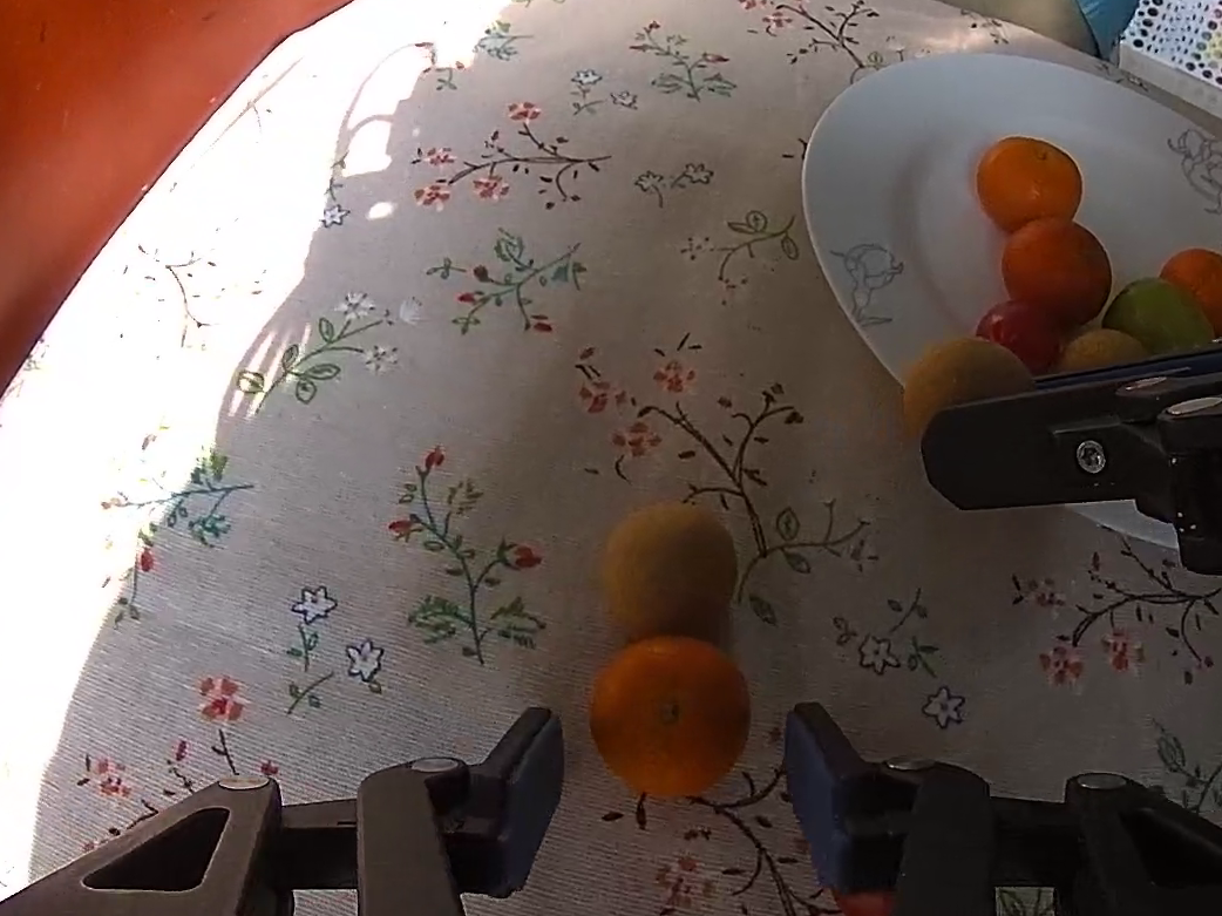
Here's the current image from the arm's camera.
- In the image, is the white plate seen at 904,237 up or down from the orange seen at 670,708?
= up
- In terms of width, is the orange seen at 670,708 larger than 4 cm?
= No.
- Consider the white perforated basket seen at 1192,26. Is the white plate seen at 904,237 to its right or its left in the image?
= left
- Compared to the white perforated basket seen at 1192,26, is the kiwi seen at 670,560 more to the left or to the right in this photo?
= left
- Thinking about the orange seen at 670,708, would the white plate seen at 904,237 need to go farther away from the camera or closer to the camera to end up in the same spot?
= closer
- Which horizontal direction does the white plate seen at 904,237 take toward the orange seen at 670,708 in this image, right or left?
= left
